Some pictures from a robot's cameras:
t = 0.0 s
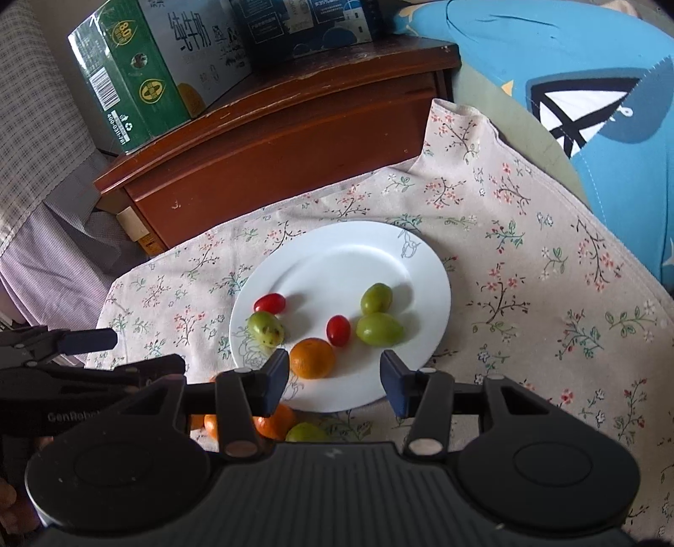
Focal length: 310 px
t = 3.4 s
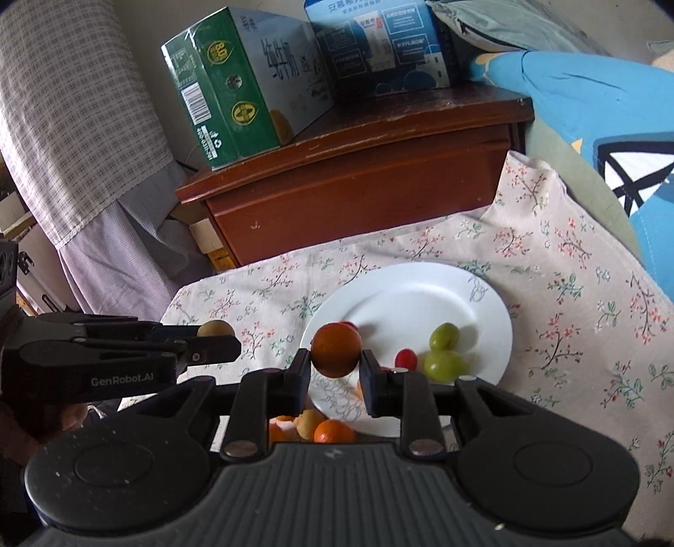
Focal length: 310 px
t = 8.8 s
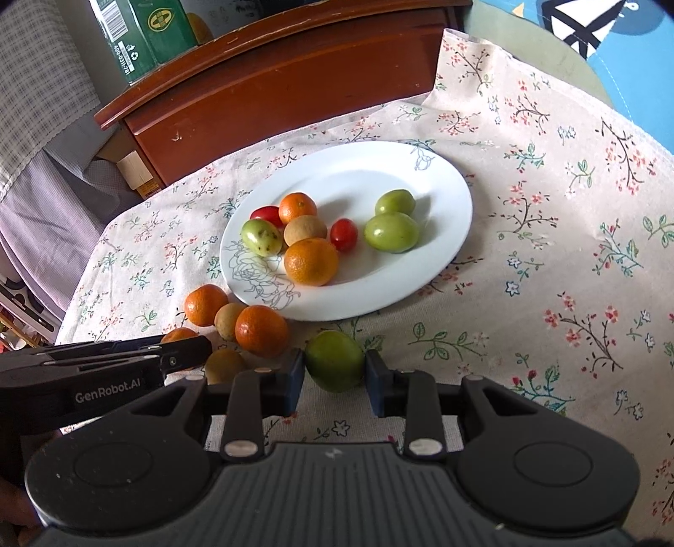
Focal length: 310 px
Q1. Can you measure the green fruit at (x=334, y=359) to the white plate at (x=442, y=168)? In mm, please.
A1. Around 192 millimetres

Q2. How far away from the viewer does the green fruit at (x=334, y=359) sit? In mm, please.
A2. Around 134 millimetres

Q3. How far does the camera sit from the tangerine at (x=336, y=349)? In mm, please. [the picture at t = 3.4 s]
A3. Around 138 millimetres

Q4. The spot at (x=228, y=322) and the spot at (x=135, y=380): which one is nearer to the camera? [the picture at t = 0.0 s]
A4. The spot at (x=135, y=380)

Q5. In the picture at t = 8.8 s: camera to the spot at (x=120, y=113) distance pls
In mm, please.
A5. Around 292 millimetres

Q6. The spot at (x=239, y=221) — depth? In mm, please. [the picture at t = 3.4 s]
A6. Around 445 millimetres

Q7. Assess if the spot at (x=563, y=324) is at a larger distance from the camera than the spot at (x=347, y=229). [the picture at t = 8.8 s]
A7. No

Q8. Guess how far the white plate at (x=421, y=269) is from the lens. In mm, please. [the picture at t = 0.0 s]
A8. Around 276 millimetres

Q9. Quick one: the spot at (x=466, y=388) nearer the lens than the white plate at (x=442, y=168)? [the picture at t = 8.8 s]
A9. Yes

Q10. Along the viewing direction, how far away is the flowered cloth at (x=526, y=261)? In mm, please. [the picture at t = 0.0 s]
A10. Around 254 millimetres

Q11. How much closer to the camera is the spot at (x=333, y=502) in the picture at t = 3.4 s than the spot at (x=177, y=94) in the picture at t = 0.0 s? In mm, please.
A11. 229 millimetres

